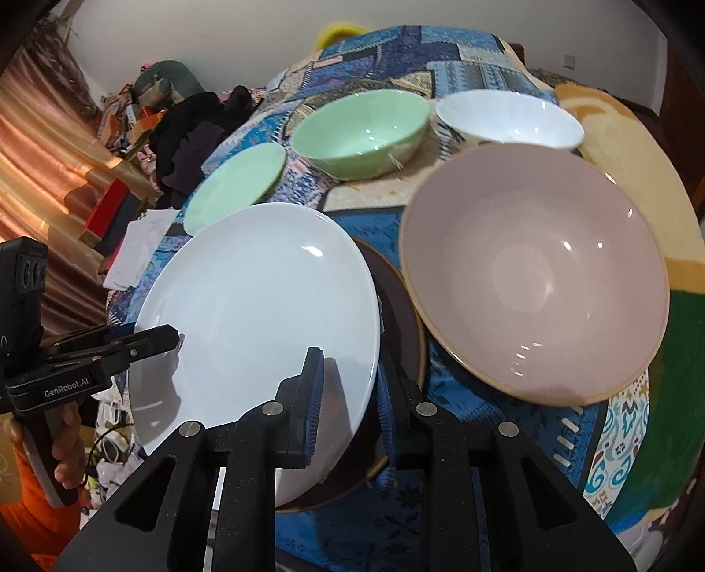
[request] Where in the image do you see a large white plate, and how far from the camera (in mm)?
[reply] (265,299), 164 mm
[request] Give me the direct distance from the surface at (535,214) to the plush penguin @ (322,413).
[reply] This image doesn't seem to have a plush penguin in it.
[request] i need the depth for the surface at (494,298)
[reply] In this image, the depth of the surface at (494,298) is roughly 143 mm.
